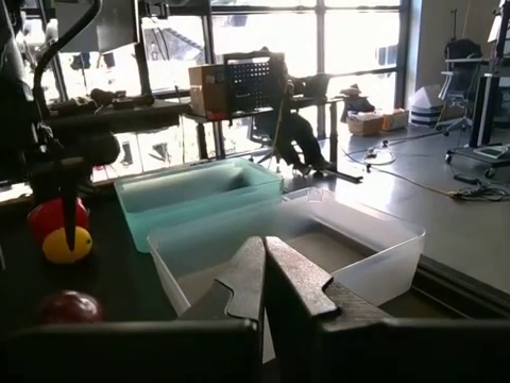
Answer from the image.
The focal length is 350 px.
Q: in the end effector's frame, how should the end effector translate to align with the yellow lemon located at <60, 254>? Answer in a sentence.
That's 9.9 inches to the left and 7.5 inches down.
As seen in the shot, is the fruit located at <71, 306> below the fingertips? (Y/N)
Y.
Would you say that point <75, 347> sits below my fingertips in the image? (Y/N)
Y.
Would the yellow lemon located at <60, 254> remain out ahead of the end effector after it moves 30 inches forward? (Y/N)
N
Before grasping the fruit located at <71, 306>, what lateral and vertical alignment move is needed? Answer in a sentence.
I'd say 5.9 inches to the left and 5.4 inches down.
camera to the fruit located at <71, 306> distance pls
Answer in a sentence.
That's 11.5 inches.
